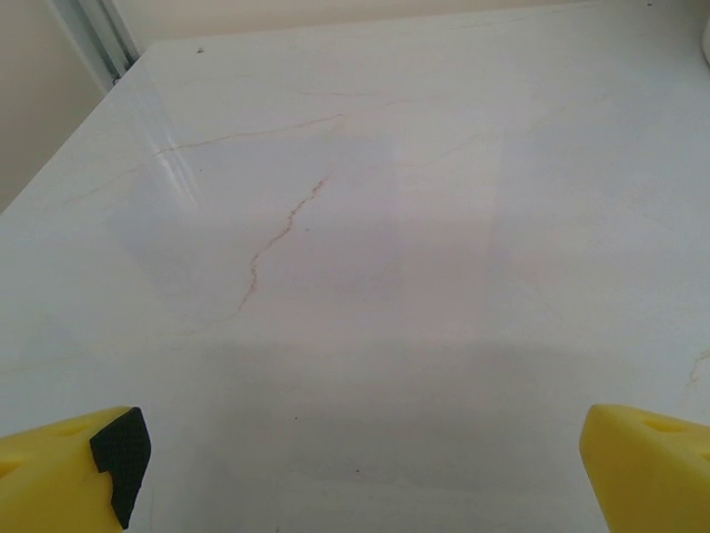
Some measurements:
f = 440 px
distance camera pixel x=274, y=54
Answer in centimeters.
36.9 cm
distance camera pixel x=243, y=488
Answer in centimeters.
14.9 cm
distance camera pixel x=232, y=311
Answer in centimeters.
19.9 cm
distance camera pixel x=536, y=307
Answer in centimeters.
17.9 cm
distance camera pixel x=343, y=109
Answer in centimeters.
29.8 cm
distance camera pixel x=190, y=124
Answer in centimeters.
31.2 cm
